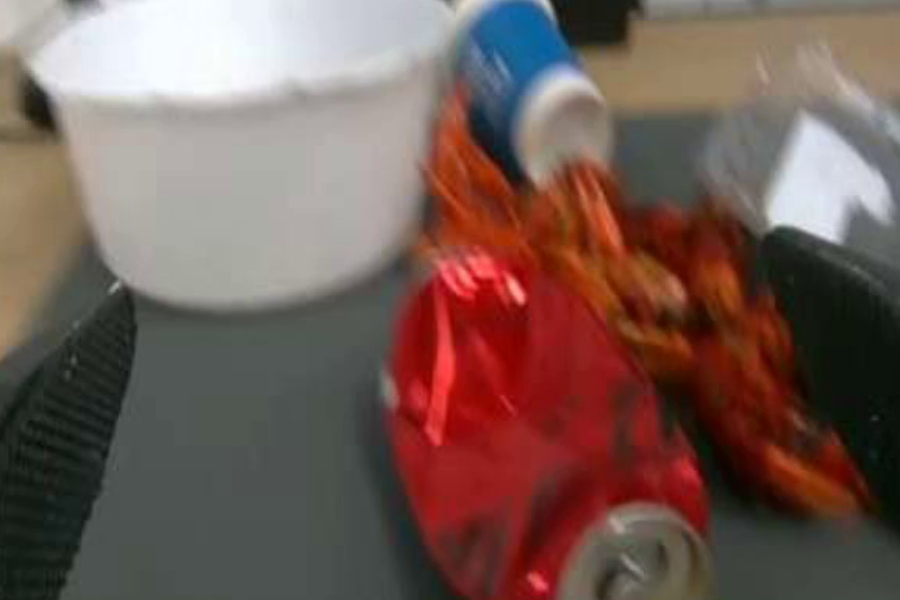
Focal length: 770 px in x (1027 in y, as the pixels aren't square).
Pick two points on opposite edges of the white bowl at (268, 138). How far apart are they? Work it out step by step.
Actual size ≈ 17.6 cm
Edge pixels: (70, 152), (429, 127)
Size in the image = √((429 − 70)² + (152 − 127)²) = 360 px
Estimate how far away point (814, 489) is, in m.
0.247
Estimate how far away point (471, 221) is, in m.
0.365
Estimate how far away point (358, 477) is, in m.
0.285
